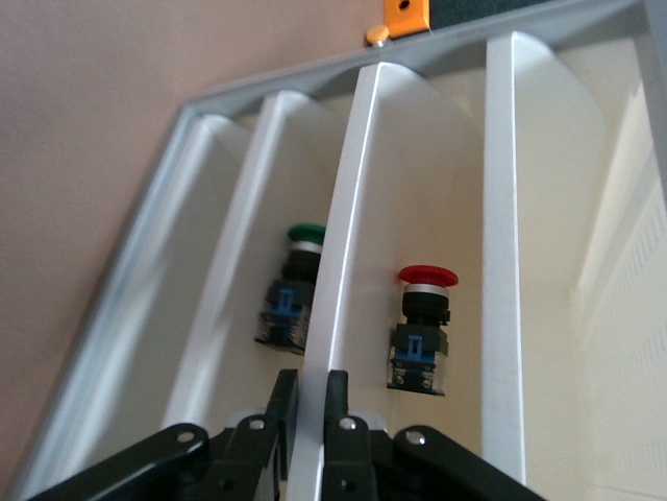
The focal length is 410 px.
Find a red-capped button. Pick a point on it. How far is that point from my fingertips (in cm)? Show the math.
Where the fingertips would meet: at (311, 408), depth ≈ 16.4 cm
Red-capped button: at (420, 273), depth ≈ 26.5 cm
Ahead = object depth - fingertip depth = 26.5 - 16.4 = 10.1 cm
Right of the fingertips ≈ 6.5 cm
Down from the fingertips ≈ -5.0 cm
Total distance = √(ahead² + right² + down²) = √(10.1² + 6.5² + (-5.0)²) = 13.0 cm
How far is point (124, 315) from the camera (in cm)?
22.7
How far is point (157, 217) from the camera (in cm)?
25.5
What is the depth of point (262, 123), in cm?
24.9
